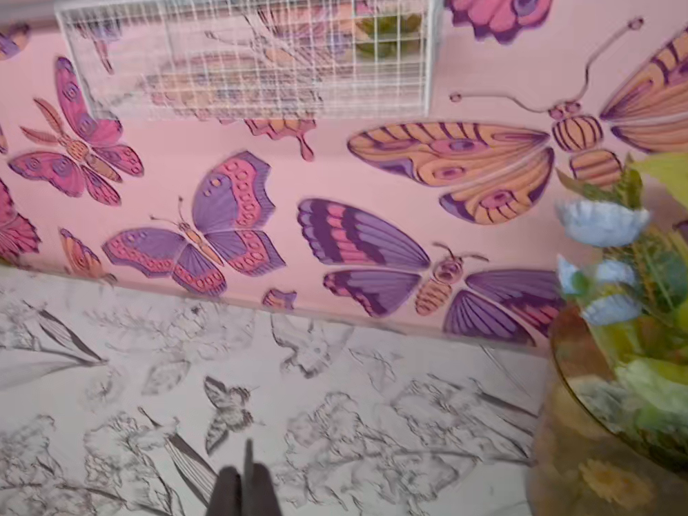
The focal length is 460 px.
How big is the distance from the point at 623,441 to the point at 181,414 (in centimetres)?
39.9

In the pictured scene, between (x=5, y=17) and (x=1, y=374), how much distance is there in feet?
1.404

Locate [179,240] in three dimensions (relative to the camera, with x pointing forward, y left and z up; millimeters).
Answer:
(650, 243, 24)

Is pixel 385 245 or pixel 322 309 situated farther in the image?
pixel 322 309

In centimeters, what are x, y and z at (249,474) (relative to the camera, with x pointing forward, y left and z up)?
(9.0, 1.9, -3.9)

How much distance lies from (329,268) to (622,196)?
1.147 feet

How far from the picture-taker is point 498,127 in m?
0.494

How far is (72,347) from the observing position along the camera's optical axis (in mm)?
588

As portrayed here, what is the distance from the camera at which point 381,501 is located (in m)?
0.461

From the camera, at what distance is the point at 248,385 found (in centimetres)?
55.2

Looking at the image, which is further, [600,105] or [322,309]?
[322,309]

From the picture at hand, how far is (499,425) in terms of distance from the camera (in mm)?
527

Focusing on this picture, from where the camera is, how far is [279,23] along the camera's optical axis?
1.461ft

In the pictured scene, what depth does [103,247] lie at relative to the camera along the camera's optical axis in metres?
0.686

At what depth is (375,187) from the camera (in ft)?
1.809

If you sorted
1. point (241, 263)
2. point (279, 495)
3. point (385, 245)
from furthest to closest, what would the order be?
point (241, 263)
point (385, 245)
point (279, 495)

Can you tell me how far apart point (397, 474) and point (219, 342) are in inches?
10.11

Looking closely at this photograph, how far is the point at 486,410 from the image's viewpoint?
0.539m

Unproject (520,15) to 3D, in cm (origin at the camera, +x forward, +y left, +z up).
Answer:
(43.8, -14.7, 19.8)

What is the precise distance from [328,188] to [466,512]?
0.328 meters

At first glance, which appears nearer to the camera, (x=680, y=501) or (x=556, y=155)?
(x=680, y=501)

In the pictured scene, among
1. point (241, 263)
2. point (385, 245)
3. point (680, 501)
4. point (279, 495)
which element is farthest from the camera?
point (241, 263)

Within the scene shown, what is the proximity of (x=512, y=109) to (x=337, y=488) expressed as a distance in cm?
37.5
